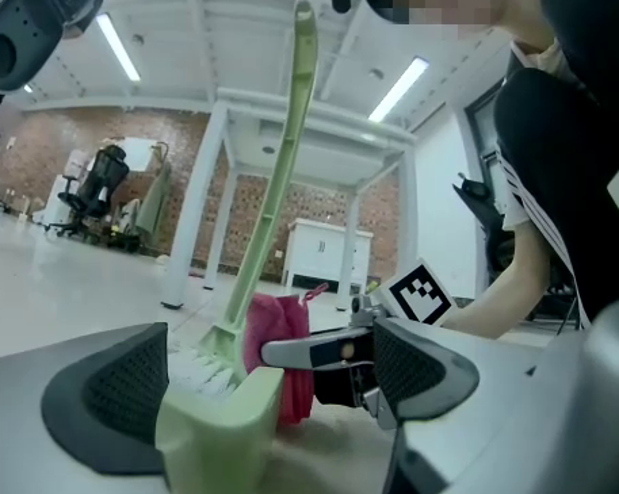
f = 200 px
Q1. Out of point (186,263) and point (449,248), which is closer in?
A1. point (186,263)

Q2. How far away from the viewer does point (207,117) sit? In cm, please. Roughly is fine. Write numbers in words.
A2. two hundred sixty-five centimetres

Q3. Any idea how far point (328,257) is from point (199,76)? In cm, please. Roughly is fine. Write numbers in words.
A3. three hundred thirty-seven centimetres

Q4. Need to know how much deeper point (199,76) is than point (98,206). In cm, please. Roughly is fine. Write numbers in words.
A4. eighty-four centimetres

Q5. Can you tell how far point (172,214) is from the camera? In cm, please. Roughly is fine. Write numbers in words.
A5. two hundred thirty-eight centimetres

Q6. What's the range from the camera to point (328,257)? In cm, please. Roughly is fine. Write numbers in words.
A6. two hundred fifty-one centimetres

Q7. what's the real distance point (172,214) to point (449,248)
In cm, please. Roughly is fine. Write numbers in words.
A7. three hundred sixty-eight centimetres

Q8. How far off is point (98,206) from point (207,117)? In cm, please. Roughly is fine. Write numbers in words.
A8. two hundred twenty-one centimetres

